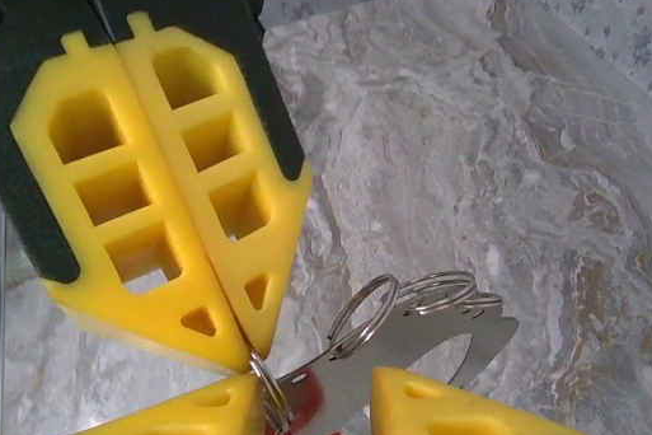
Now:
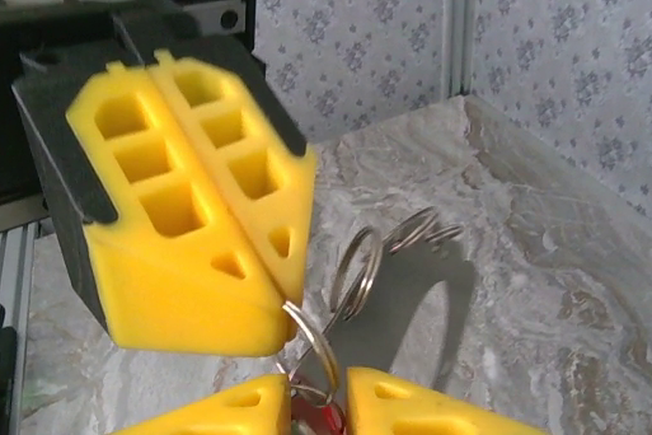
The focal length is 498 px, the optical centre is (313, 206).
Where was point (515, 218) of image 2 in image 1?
[534, 111]
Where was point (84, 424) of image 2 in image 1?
hidden
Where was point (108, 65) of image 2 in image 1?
moved
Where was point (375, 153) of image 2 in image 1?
[387, 29]
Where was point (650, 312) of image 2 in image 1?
out of view
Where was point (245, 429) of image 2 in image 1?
on the gripper
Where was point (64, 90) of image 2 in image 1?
moved
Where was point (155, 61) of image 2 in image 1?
moved
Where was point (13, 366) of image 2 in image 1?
out of view
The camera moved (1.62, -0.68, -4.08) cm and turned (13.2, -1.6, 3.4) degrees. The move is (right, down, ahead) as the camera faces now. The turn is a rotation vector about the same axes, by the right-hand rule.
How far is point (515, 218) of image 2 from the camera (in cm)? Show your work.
Match in image 1: (534, 111)
Lens distortion: small
With the camera's turn undone = (534, 111) rotated by (-13.2, 1.6, -3.4) degrees = (544, 213)
Parallax in x = 544 - 515 = 29 px
Pixels from centre = 544 - 313 = 231 px
Depth = (focal length × move right - pixels from centre × move ahead) / parallax = (498 × 1.62 - 231 × (-4.08)) / 29 = (806.76 - (-942.48)) / 29 = 1749.24 / 29 = 60.3 cm
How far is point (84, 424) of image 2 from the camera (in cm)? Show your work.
Match in image 1: hidden, so can't triangulate
Estimated depth ≈ 48.5 cm
